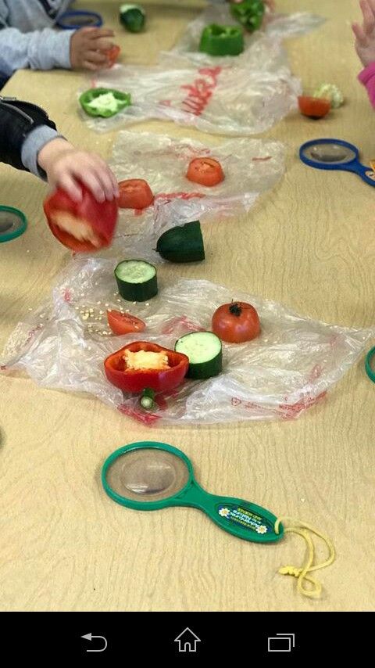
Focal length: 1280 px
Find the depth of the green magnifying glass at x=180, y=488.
4.0 ft
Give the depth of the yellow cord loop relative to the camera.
3.8 ft
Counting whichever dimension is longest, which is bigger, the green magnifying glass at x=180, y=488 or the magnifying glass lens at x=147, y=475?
The green magnifying glass
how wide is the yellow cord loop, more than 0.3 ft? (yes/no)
No
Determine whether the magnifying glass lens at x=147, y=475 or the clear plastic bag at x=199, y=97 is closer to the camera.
The magnifying glass lens
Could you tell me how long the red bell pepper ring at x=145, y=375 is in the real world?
0.3 ft
